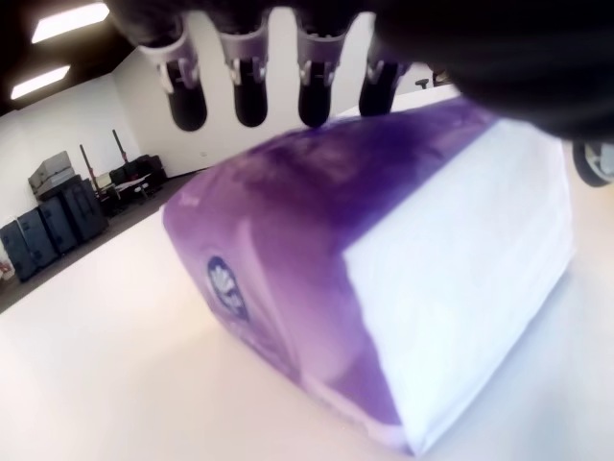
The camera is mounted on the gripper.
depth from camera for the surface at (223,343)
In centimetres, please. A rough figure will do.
19 centimetres
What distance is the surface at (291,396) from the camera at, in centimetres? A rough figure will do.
14 centimetres
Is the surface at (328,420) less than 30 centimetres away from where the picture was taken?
yes
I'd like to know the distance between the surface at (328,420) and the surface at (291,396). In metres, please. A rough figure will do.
0.02 metres
